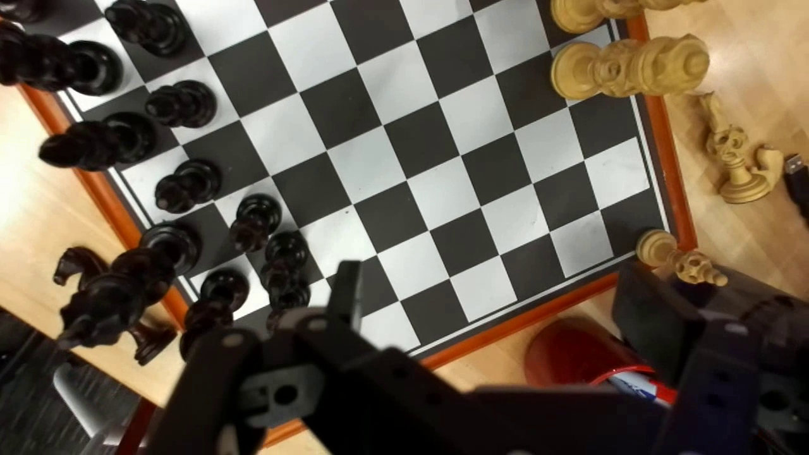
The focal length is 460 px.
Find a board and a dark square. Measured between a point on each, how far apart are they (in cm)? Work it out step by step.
Board: pixel (490, 187), depth ≈ 31.9 cm
Dark square: pixel (453, 51), depth ≈ 29.2 cm
Offset in the image plane ≈ 8.8 cm
Depth offset = 31.9 − 29.2 = 2.7 cm
Straight-line distance = √(offset in the image plane² + depth offset²) = √(8.8² + 2.7²) = 9.2 cm
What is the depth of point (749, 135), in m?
0.356
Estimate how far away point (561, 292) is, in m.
0.349
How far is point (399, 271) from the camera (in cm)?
32.9
